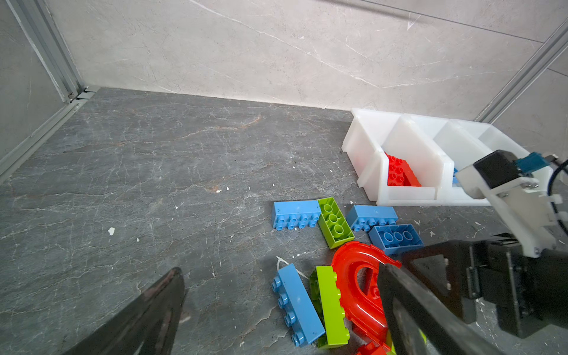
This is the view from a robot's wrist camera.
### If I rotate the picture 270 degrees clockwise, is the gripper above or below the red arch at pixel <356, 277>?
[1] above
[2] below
[2] below

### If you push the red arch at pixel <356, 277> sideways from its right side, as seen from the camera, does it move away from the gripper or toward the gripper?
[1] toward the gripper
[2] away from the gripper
[1] toward the gripper

